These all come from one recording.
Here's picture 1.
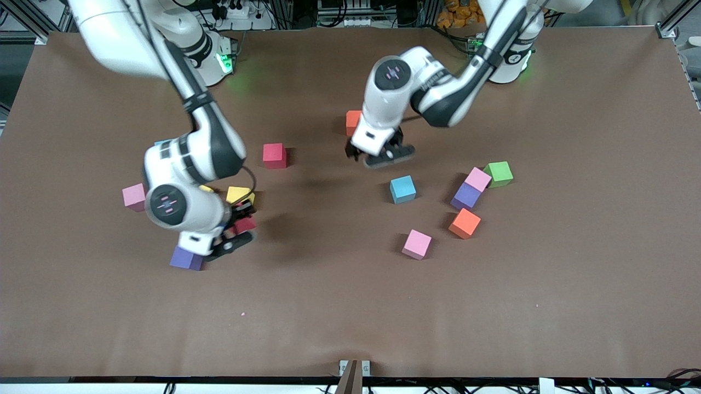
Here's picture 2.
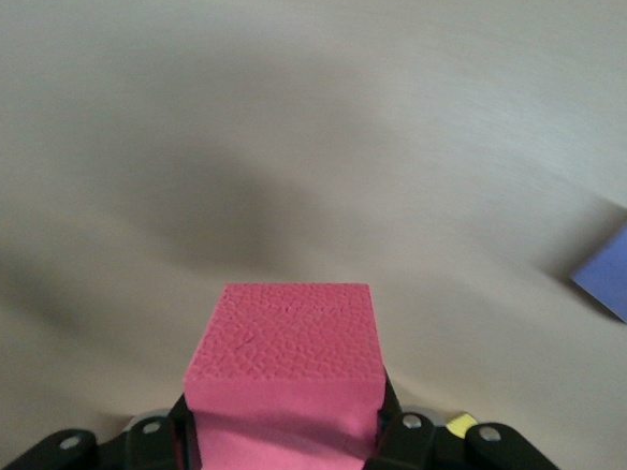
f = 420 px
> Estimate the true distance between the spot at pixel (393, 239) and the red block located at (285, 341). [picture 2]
0.167 metres or so.
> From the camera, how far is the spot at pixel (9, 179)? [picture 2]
0.297 metres or so.
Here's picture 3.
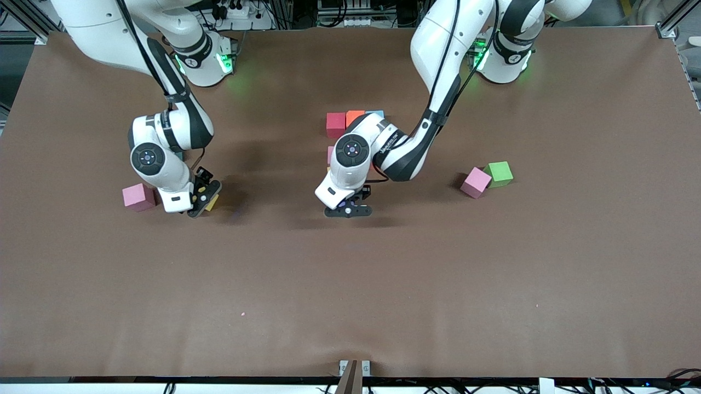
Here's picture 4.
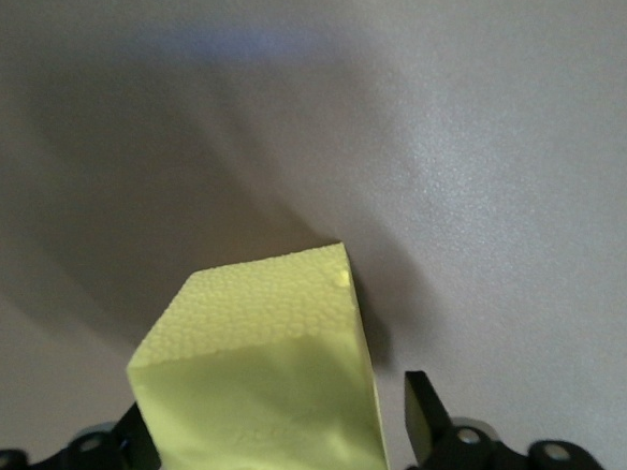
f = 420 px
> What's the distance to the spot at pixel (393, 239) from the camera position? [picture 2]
Roughly 0.283 metres from the viewpoint.
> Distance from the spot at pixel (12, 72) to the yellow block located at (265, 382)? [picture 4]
I'd say 0.133 metres.
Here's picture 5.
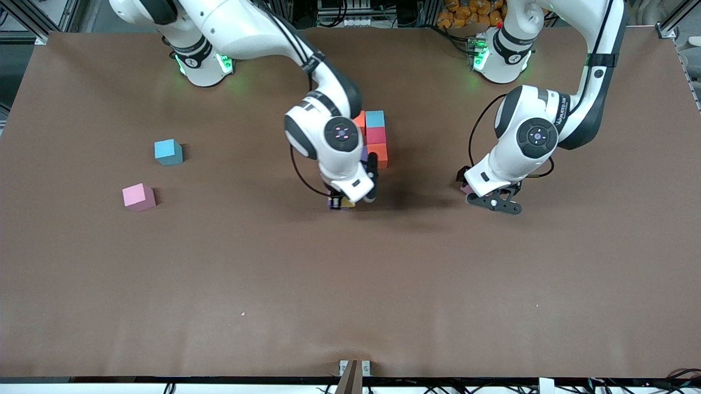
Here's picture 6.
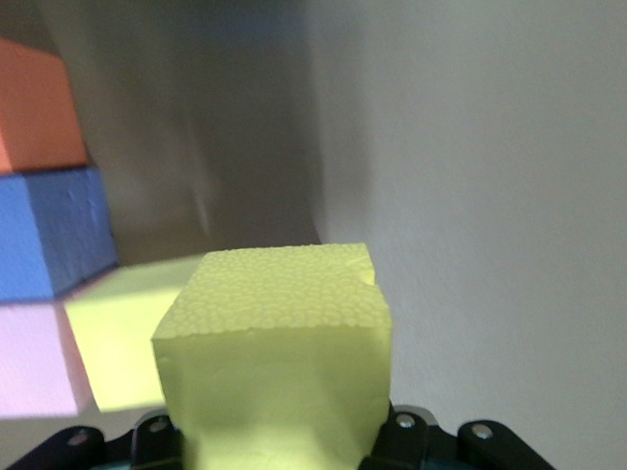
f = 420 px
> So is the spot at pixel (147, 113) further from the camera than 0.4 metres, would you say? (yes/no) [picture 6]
No.
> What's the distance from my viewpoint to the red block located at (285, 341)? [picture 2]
0.132 metres or so.
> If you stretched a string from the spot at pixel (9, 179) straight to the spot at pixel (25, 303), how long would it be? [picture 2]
Somewhere around 0.099 metres.
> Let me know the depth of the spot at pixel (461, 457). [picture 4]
The camera is 0.098 metres from the spot at pixel (461, 457).
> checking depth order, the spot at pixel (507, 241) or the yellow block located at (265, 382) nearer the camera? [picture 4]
The yellow block located at (265, 382) is closer.
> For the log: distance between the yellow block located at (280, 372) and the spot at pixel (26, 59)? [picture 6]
They're about 0.206 metres apart.
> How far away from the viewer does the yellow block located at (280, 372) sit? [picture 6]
It's 0.104 metres away.
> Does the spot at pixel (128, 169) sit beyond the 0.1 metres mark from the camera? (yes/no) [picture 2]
Yes.
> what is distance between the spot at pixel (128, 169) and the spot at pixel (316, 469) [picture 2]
Roughly 0.237 metres.
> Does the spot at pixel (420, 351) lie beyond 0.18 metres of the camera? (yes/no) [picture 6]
Yes.
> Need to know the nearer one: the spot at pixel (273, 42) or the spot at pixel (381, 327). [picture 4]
The spot at pixel (273, 42), it seems.
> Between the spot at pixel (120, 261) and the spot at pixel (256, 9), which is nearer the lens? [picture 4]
Looks like the spot at pixel (256, 9).
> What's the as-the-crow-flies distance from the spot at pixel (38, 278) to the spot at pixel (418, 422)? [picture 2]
Close to 0.319 metres.
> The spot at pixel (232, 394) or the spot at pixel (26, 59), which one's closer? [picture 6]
The spot at pixel (232, 394).
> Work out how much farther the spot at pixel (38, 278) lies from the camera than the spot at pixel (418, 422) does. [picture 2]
Something like 0.209 metres.
